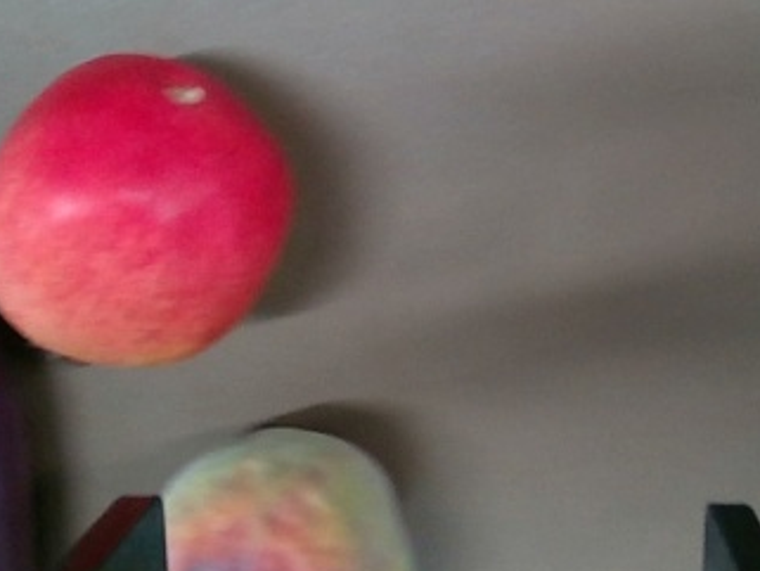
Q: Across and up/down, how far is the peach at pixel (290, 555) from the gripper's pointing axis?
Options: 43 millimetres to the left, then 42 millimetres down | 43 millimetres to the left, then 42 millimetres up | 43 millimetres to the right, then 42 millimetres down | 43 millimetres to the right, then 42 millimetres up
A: 43 millimetres to the left, then 42 millimetres down
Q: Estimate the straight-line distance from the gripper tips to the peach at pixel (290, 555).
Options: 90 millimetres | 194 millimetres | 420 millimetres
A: 90 millimetres
